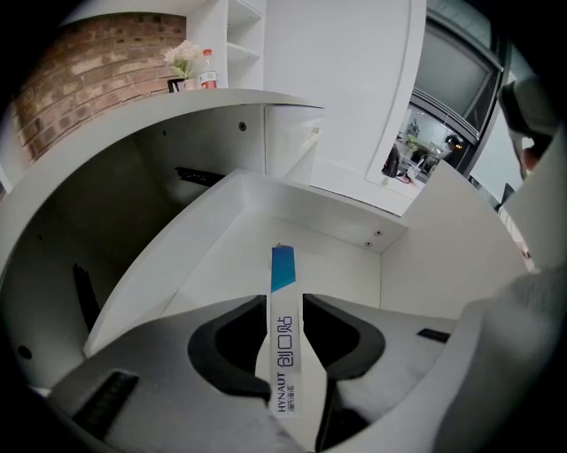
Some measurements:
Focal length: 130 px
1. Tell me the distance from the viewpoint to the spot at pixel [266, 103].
5.5 in.
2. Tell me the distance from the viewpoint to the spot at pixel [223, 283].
6.8 in.
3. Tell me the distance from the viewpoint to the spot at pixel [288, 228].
9.5 in.
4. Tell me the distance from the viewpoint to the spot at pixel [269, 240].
8.8 in.
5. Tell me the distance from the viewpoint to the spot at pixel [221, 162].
9.6 in.
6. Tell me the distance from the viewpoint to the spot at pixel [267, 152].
8.0 in.
